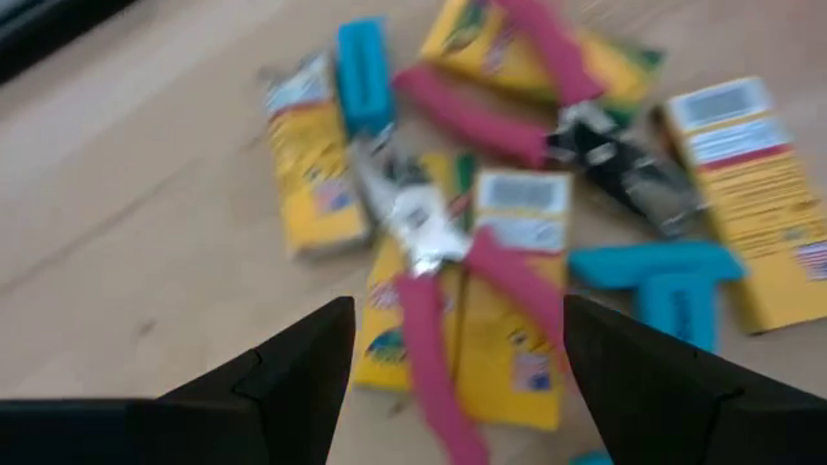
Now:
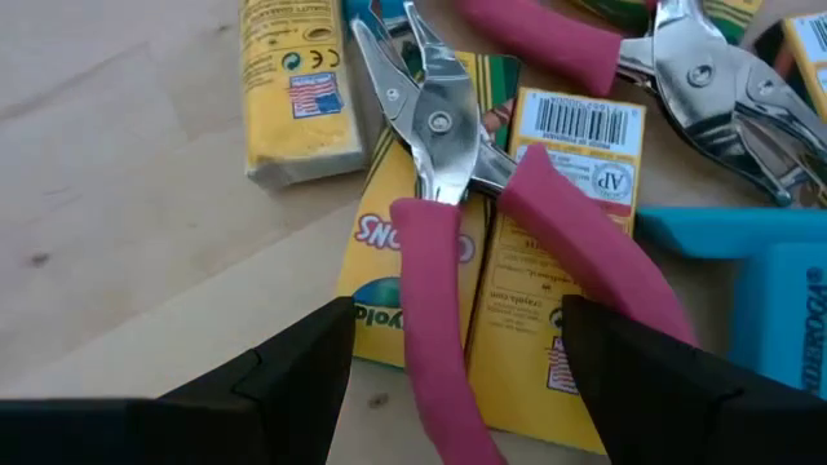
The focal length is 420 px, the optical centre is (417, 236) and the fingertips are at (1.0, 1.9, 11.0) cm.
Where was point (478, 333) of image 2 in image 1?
[463, 355]
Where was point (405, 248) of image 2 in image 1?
[403, 306]
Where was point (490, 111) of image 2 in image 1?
[457, 198]
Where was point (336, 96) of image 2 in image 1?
[346, 195]
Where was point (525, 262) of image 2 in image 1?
[492, 302]
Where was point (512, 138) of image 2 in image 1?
[472, 213]
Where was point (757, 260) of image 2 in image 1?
[642, 287]
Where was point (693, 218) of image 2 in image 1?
[597, 263]
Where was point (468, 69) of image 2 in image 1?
[435, 169]
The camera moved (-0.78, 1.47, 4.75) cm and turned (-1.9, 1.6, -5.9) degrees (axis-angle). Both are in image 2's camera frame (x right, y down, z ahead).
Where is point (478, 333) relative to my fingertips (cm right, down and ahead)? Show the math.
Same point in image 1: (463, 355)
Lens distortion: small
Corrected for the turn = (463, 355) rotated by (1.9, -1.6, 5.9) degrees = (439, 343)
Shift in x = 439 − 478 = -39 px
Pixels from centre = 439 − 417 = 22 px
Depth = (focal length × move right − pixels from centre × move ahead) ÷ shift = (420 × (-0.78) − 22 × 4.75) ÷ (-39) = (-327.6 − 104.5) ÷ (-39) = -432.1 ÷ (-39) = 11.1 cm
Right of the camera = (x − centre x) × depth ÷ focal length = (478 − 417) × 11.1 ÷ 420 = 1.6 cm
Down from the camera = (y − centre y) × depth ÷ focal length = (333 − 236) × 11.1 ÷ 420 = 2.6 cm
From the fingertips = (right, down, depth) − fingertips = (1.6, 2.6, 11.1) − (1.0, 1.9, 11.0) = (0.6, 0.7, 0.1) cm
Would closing now pinch that exact spot? yes
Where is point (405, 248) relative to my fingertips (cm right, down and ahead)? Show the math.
Same point in image 1: (403, 306)
Lens distortion: small
Corrected for the turn = (403, 306) rotated by (1.9, -1.6, 5.9) degrees = (385, 289)
Shift in y = 289 − 248 = 41 px
Pixels from centre = 289 − 236 = 53 px
Depth = (focal length × move down − pixels from centre × move ahead) ÷ shift = (420 × 1.47 − 53 × 4.75) ÷ 41 = (617.4 − 251.75) ÷ 41 = 365.65 ÷ 41 = 8.9 cm
Right of the camera = (x − centre x) × depth ÷ focal length = (405 − 417) × 8.9 ÷ 420 = -0.3 cm
Down from the camera = (y − centre y) × depth ÷ focal length = (248 − 236) × 8.9 ÷ 420 = 0.3 cm
From the fingertips = (right, down, depth) − fingertips = (-0.3, 0.3, 8.9) − (1.0, 1.9, 11.0) = (-1.3, -1.6, -2.1) cm
Would closing now pinch that exact spot? no
